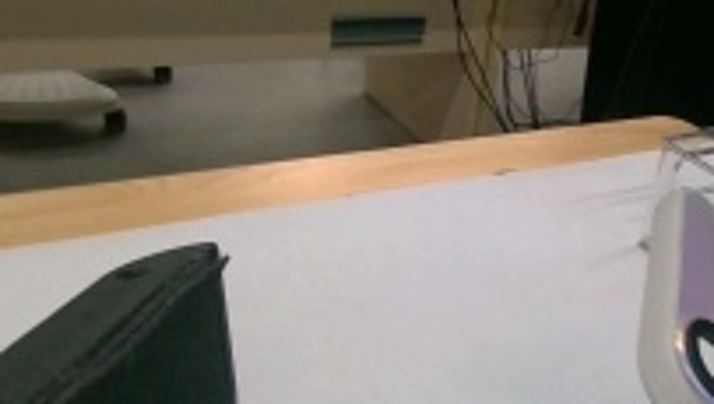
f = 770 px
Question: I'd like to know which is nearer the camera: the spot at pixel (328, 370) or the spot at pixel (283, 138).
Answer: spot at pixel (328, 370)

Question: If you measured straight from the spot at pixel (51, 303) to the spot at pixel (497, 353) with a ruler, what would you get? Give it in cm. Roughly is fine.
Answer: 21

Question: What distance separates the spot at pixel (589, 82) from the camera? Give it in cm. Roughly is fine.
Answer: 160

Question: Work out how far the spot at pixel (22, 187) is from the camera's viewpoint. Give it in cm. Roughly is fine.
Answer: 172

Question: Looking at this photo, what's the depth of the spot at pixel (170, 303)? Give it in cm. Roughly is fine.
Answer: 8

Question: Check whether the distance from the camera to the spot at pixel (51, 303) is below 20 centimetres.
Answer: No

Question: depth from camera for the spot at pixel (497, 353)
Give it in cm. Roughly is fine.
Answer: 36

